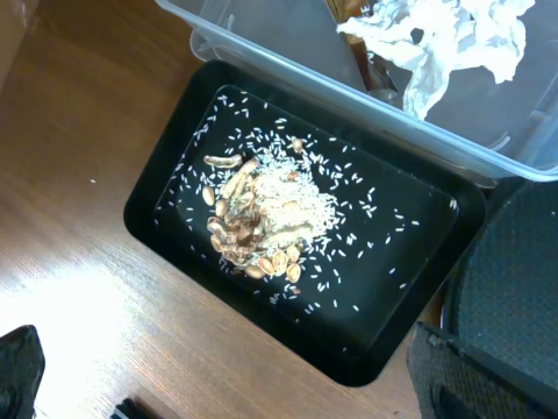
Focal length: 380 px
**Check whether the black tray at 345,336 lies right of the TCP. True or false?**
true

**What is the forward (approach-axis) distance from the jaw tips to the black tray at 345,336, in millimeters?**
I'd say 185 mm.

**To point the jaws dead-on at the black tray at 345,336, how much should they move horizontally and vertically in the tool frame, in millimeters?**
Move the gripper 106 mm right and 179 mm down.

